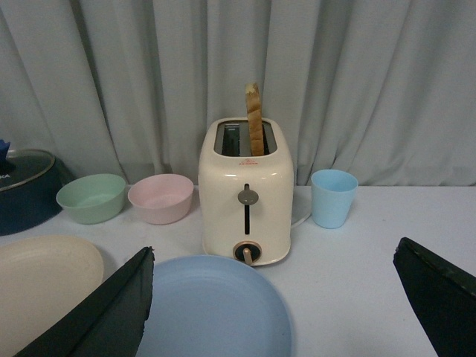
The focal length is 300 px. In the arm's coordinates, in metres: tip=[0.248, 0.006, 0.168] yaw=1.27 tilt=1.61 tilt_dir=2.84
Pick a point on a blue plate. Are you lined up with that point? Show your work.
Blue plate: at (212, 309)
Spot straight below the gripper: below the picture
Gap right in the picture: about -0.046 m
Gap up in the picture: about 0.175 m
Picture right, in the arm's axes = (cos(yaw), sin(yaw)) = (cos(1.27), sin(1.27)) = (0.296, 0.955)
Picture up, in the arm's axes = (-sin(yaw), cos(yaw)) = (-0.955, 0.296)
Move = gap right * picture right + gap up * picture up = -0.046 * (0.296, 0.955) + 0.175 * (-0.955, 0.296) = (-0.181, 0.008) m
Goal = tip + move = (0.248, 0.006) + (-0.181, 0.008) = (0.067, 0.014) m
Length of the move = sqrt((-0.181)^2 + 0.008^2) = 0.181 m
Lined up (within 0.02 m)? 0.181 >= 0.02, so no
